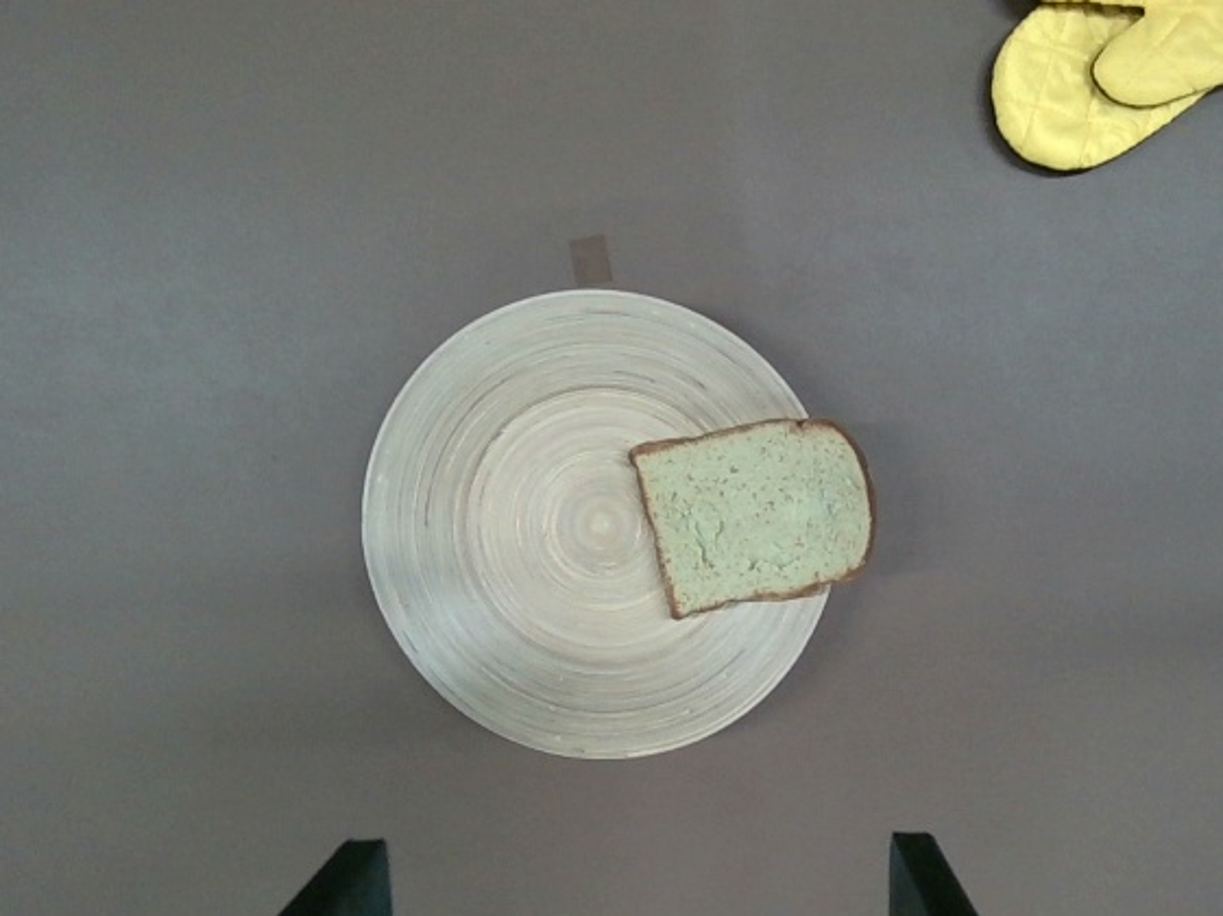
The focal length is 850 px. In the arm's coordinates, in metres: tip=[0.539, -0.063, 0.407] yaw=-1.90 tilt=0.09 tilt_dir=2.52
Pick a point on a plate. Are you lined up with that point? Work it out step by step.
Plate: at (504, 524)
Going straight down, the gripper lands at: (696, 530)
Gap right in the picture: about -0.127 m
Gap up in the picture: about 0.002 m
Picture right, in the arm's axes = (cos(yaw), sin(yaw)) = (cos(-1.90), sin(-1.90)) = (-0.323, -0.946)
Picture up, in the arm's axes = (-sin(yaw), cos(yaw)) = (0.946, -0.323)
Move = gap right * picture right + gap up * picture up = -0.127 * (-0.323, -0.946) + 0.002 * (0.946, -0.323) = (0.043, 0.119) m
Goal = tip + move = (0.539, -0.063) + (0.043, 0.119) = (0.582, 0.056) m
Length of the move = sqrt(0.043^2 + 0.119^2) = 0.127 m
Lined up (within 0.02 m)? 0.127 >= 0.02, so no
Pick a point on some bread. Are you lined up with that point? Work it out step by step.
Bread: at (761, 511)
Going straight down, the gripper lands at: (696, 530)
Gap right in the picture: about 0.041 m
Gap up in the picture: about 0.014 m
Picture right, in the arm's axes = (cos(yaw), sin(yaw)) = (cos(-1.90), sin(-1.90)) = (-0.323, -0.946)
Picture up, in the arm's axes = (-sin(yaw), cos(yaw)) = (0.946, -0.323)
Move = gap right * picture right + gap up * picture up = 0.041 * (-0.323, -0.946) + 0.014 * (0.946, -0.323) = (0.000, -0.043) m
Goal = tip + move = (0.539, -0.063) + (0.000, -0.043) = (0.539, -0.106) m
Length of the move = sqrt(0.000^2 + (-0.043)^2) = 0.043 m
Lined up (within 0.02 m)? 0.043 >= 0.02, so no
